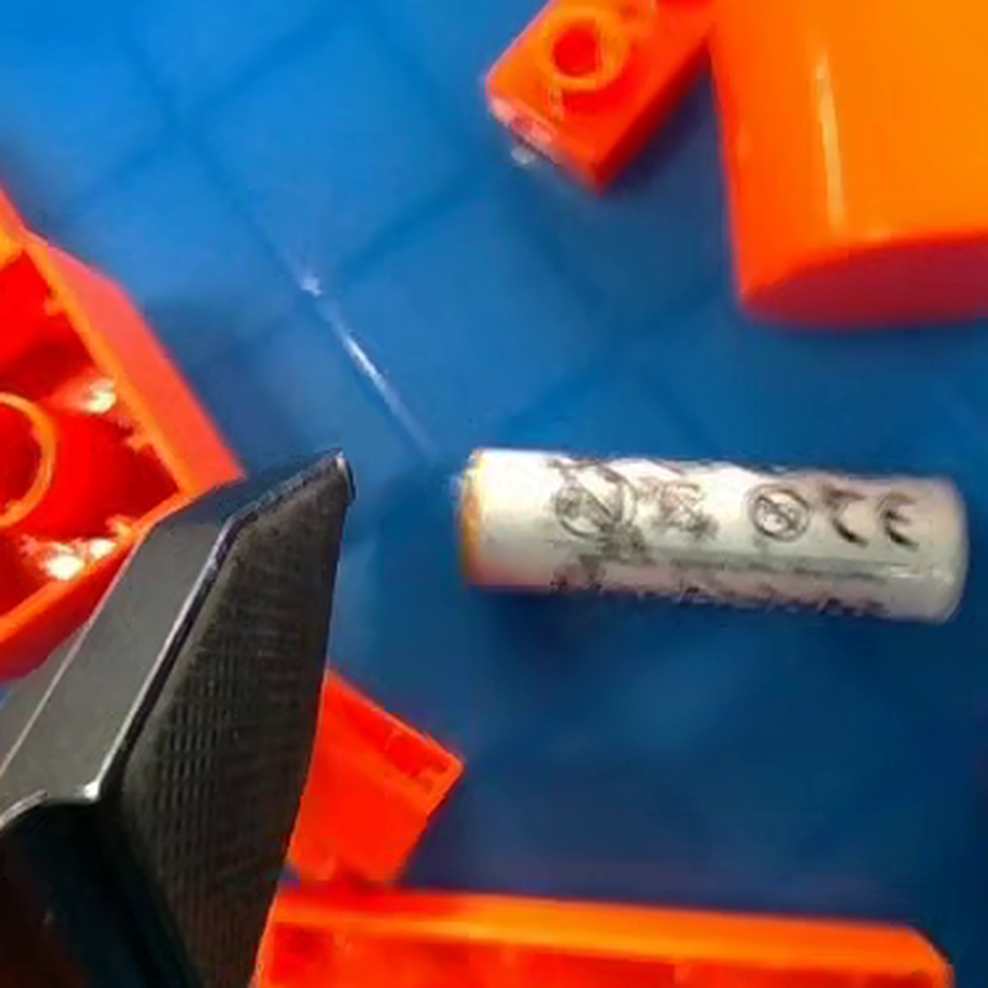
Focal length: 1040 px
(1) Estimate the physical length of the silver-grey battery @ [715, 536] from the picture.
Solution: The physical length of the silver-grey battery @ [715, 536] comes to roughly 4.8 centimeters.
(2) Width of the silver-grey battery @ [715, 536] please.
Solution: The true width of the silver-grey battery @ [715, 536] is 1.3 centimeters.
